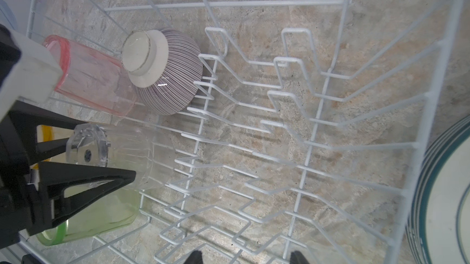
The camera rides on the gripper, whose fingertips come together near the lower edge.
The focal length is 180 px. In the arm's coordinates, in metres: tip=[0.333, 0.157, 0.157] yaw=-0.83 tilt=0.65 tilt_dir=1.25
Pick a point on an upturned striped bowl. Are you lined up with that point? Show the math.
Upturned striped bowl: pixel (165, 71)
Spot straight below the gripper: (283, 210)
Error right in the image ≈ -0.128 m
Error up in the image ≈ 0.158 m
Image right, in the arm's axes = (cos(yaw), sin(yaw)) = (cos(-0.83), sin(-0.83)) = (0.675, -0.738)
Image up, in the arm's axes = (-sin(yaw), cos(yaw)) = (0.738, 0.675)
Move = error right × image right + error up × image up = -0.128 × (0.675, -0.738) + 0.158 × (0.738, 0.675) = (0.030, 0.201) m
Goal = tip + move = (0.333, 0.157) + (0.030, 0.201) = (0.363, 0.358) m
Distance to move = √(0.030² + 0.201²) = 0.203 m
Lined up (within 0.02 m)? 0.203 ≥ 0.02, so no
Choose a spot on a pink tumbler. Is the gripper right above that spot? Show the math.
Pink tumbler: pixel (89, 77)
Spot straight below the gripper: (283, 210)
Error right in the image ≈ -0.235 m
Error up in the image ≈ 0.162 m
Image right, in the arm's axes = (cos(yaw), sin(yaw)) = (cos(-0.83), sin(-0.83)) = (0.675, -0.738)
Image up, in the arm's axes = (-sin(yaw), cos(yaw)) = (0.738, 0.675)
Move = error right × image right + error up × image up = -0.235 × (0.675, -0.738) + 0.162 × (0.738, 0.675) = (-0.039, 0.283) m
Goal = tip + move = (0.333, 0.157) + (-0.039, 0.283) = (0.294, 0.440) m
Distance to move = √((-0.039)² + 0.283²) = 0.286 m
Lined up (within 0.02 m)? 0.286 ≥ 0.02, so no
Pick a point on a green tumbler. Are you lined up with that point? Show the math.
Green tumbler: pixel (103, 214)
Spot straight below the gripper: (283, 210)
Error right in the image ≈ -0.227 m
Error up in the image ≈ -0.008 m
Image right, in the arm's axes = (cos(yaw), sin(yaw)) = (cos(-0.83), sin(-0.83)) = (0.675, -0.738)
Image up, in the arm's axes = (-sin(yaw), cos(yaw)) = (0.738, 0.675)
Move = error right × image right + error up × image up = -0.227 × (0.675, -0.738) + (-0.008) × (0.738, 0.675) = (-0.159, 0.162) m
Goal = tip + move = (0.333, 0.157) + (-0.159, 0.162) = (0.174, 0.319) m
Distance to move = √((-0.159)² + 0.162²) = 0.227 m
Lined up (within 0.02 m)? 0.227 ≥ 0.02, so no
